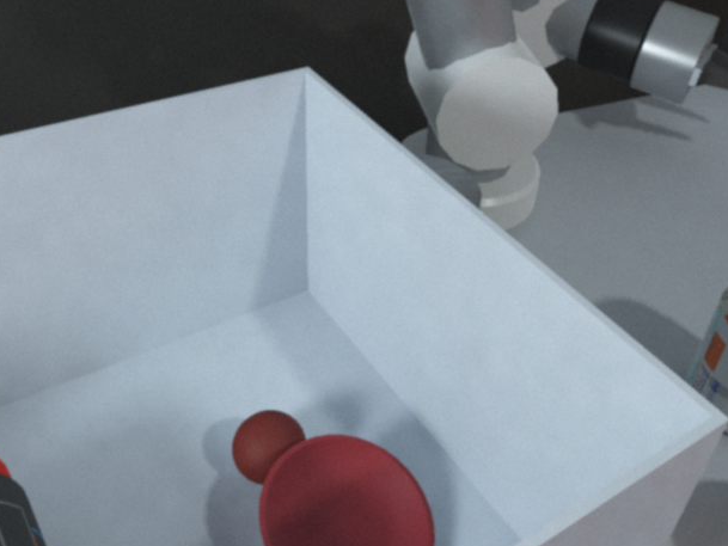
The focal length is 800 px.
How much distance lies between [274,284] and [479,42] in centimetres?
21.6

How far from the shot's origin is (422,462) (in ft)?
1.50

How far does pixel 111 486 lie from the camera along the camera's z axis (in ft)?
1.45

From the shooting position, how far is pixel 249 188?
1.588 feet

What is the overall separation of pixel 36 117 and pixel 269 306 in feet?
1.72

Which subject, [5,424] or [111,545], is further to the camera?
[5,424]

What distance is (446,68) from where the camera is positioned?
1.827 ft

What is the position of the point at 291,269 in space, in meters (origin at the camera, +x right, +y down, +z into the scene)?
(-0.049, -0.002, 0.544)

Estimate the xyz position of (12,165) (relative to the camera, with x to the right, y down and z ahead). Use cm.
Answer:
(-16.9, -5.2, 39.8)

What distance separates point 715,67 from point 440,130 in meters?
0.26

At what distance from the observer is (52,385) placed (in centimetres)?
49.1

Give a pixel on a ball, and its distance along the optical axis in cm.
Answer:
(264, 442), 42.0 cm

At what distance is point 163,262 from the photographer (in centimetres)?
48.2

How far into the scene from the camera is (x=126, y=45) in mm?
920

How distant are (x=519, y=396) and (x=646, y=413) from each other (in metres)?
0.08

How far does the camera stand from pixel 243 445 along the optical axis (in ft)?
1.39
